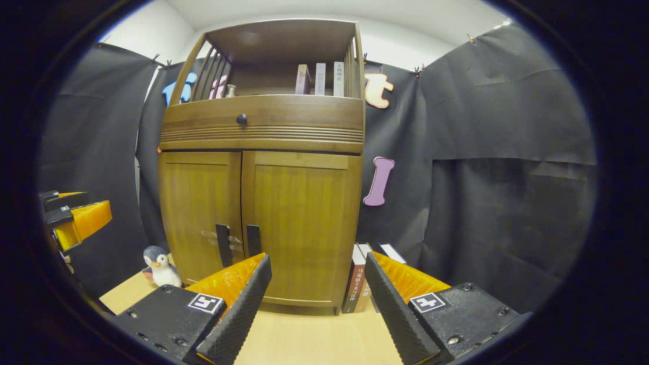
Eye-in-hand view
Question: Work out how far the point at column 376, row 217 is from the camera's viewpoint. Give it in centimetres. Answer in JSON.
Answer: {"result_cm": 104.5}

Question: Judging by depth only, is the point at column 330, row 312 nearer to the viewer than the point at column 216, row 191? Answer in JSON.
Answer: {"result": false}

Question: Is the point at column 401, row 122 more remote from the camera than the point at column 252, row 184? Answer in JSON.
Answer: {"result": true}

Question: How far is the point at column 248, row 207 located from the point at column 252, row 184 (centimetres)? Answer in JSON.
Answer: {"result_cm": 6.3}

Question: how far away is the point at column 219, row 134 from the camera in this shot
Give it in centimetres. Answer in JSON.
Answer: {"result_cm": 38.4}

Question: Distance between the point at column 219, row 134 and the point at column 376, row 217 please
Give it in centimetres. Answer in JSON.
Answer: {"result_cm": 93.7}

